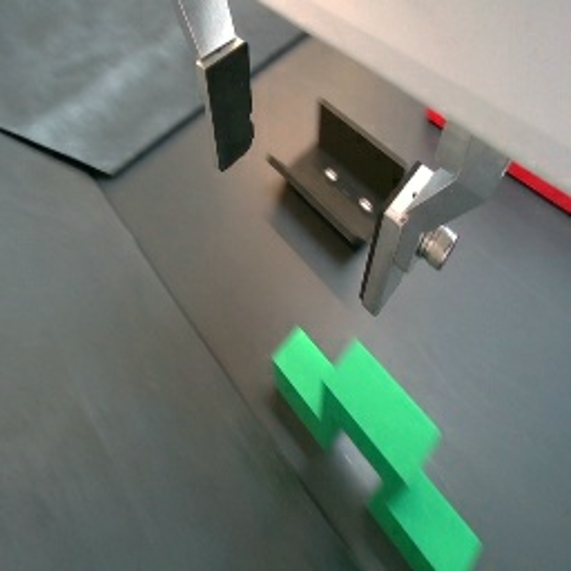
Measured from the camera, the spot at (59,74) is 15.8 inches away.
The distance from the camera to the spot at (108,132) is 16.7 inches.
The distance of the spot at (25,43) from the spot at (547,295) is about 23.0 inches.
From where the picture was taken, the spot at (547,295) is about 13.1 inches away.
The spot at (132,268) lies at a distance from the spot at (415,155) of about 13.3 inches.
